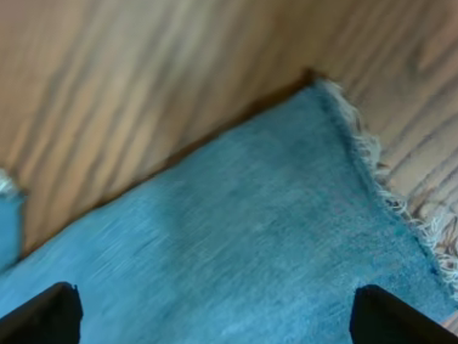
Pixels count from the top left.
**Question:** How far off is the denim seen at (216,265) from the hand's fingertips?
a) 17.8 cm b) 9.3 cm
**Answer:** b

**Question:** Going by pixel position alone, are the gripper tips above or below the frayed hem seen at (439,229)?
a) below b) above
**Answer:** a

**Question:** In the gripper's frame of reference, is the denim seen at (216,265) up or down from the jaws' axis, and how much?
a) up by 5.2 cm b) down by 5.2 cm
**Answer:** b

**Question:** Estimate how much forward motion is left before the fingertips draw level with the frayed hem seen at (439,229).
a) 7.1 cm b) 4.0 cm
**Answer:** a

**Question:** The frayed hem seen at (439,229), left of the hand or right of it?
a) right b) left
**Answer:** a

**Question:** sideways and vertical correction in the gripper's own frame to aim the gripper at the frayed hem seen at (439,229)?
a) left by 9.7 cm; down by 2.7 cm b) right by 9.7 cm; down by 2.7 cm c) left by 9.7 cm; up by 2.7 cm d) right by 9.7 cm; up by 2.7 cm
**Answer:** b

